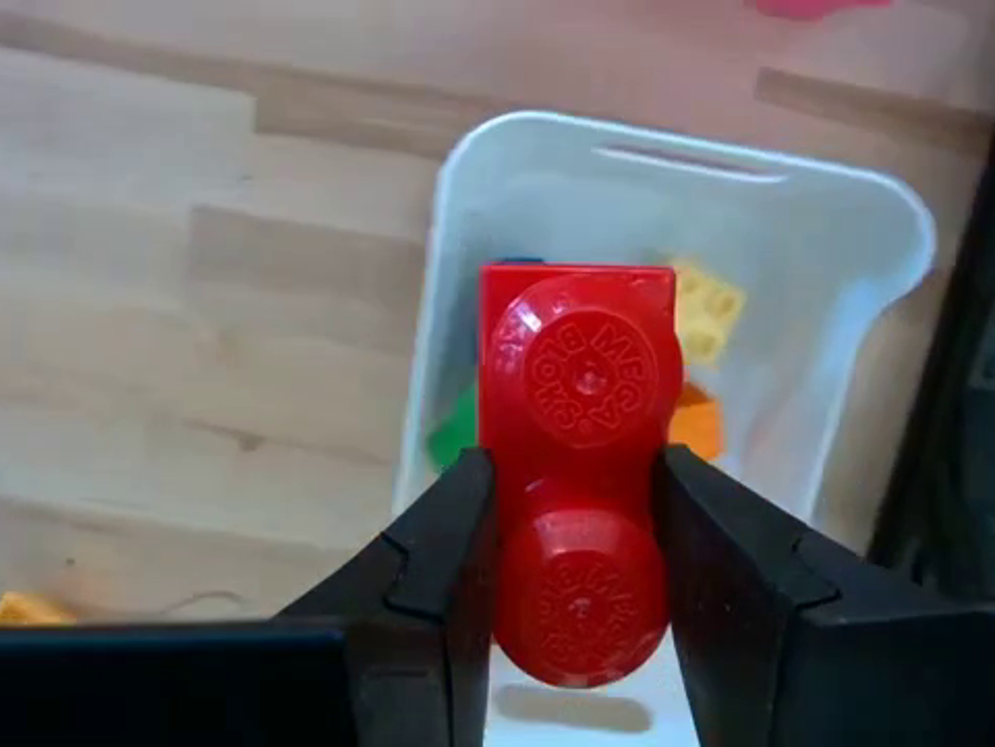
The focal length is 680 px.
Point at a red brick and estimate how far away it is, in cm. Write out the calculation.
Pixel: (577, 488)
Edges: (580, 266), (580, 687)
Span in pixels = 687 - 266 = 421 px
True span: about 6.1 cm
Distance = focal length * true span / span in pixels = 680 * 6.1 / 421 = 9.9 cm
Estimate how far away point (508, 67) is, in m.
0.25
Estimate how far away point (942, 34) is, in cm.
25.0
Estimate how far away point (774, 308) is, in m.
0.27
